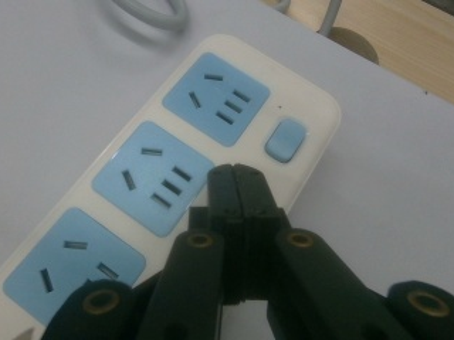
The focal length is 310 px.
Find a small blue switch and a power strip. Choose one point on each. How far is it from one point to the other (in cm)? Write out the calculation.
Small blue switch: at (284, 143), depth ≈ 12.2 cm
Power strip: at (236, 111), depth ≈ 12.6 cm
Gap across the image ≈ 2.3 cm
Depth gap = 12.6 - 12.2 = 0.4 cm
Distance = √(gap across the image² + depth gap²) = √(2.3² + 0.4²) = 2.3 cm
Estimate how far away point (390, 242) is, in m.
0.14
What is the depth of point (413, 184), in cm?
15.5
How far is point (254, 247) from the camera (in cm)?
7.6
